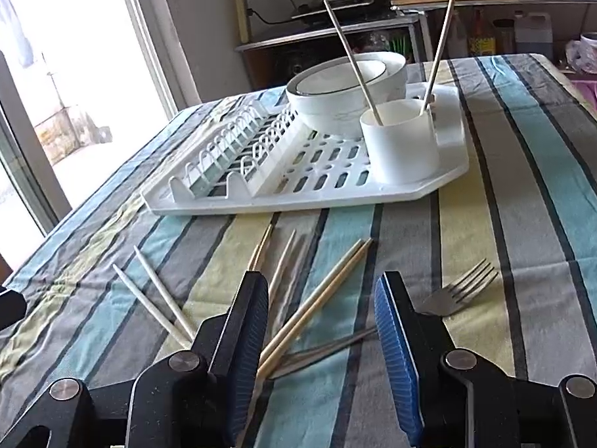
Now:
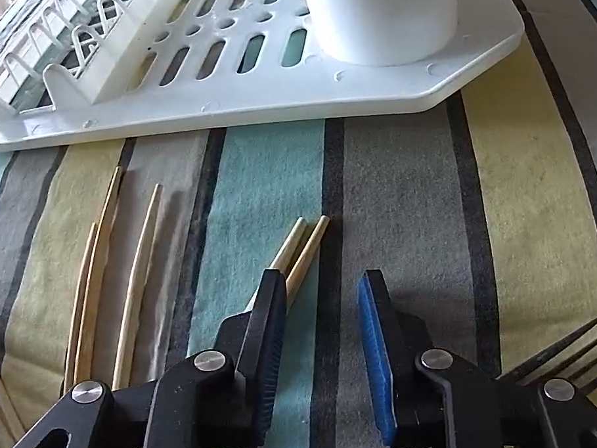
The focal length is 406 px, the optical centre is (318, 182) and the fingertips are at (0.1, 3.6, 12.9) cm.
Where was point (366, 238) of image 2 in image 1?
[387, 247]
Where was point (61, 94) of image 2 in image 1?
[234, 190]
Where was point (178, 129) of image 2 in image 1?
[304, 208]
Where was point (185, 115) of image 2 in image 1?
[307, 201]
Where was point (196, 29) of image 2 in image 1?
[311, 168]
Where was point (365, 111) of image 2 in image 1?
[390, 200]
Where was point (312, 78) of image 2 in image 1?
[369, 189]
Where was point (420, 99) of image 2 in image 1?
[412, 194]
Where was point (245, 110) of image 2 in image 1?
[336, 199]
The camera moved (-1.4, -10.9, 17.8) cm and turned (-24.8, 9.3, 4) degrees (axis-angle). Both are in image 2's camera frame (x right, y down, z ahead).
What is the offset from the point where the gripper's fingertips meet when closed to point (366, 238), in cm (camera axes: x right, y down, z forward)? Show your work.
Match in image 1: (387, 247)
Lens distortion: small
Without the rotation = (387, 247) rotated by (24.8, -9.3, -4) degrees = (319, 65)
Disparity in y = 65 - 238 = -173 px
Pixels from centre = 65 - 182 = -117 px
Depth = (focal length * move down - pixels from centre * move ahead) / disparity = (406 * (-10.9) - (-117) * 17.8) / (-173) = (-4425.4 - (-2082.6)) / (-173) = -2342.8 / (-173) = 13.5 cm
Right of the camera = (x - centre x) * depth / focal length = (366 - 318) * 13.5 / 406 = 1.6 cm
Down from the camera = (y - centre y) * depth / focal length = (238 - 182) * 13.5 / 406 = 1.9 cm
From the fingertips = (right, down, depth) - fingertips = (1.6, 1.9, 13.5) - (0.1, 3.6, 12.9) = (1.5, -1.7, 0.6) cm
Between the fingers? maybe
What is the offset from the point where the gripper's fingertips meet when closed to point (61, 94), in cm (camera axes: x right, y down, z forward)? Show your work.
Match in image 1: (234, 190)
Lens distortion: too large to triangulate
Depth by eye ~ 19.1 cm
Right of the camera ~ -14.5 cm
Down from the camera ~ -5.0 cm
From the fingertips = (right, down, depth) - fingertips = (-14.5, -5.0, 19.1) - (0.1, 3.6, 12.9) = (-14.6, -8.6, 6.2) cm
Between the fingers? no
